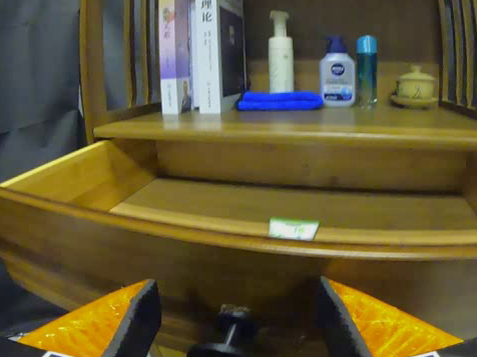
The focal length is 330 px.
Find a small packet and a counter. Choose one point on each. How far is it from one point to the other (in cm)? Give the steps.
Small packet: pixel (294, 229), depth ≈ 33.9 cm
Counter: pixel (318, 129), depth ≈ 34.4 cm
Offset across the image ≈ 12.5 cm
Depth offset = 34.4 - 33.9 = 0.5 cm
Total distance = √(offset across the image² + depth offset²) = √(12.5² + 0.5²) = 12.5 cm
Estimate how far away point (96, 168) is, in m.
0.385
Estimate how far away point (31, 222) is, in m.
0.194
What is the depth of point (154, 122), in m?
0.426
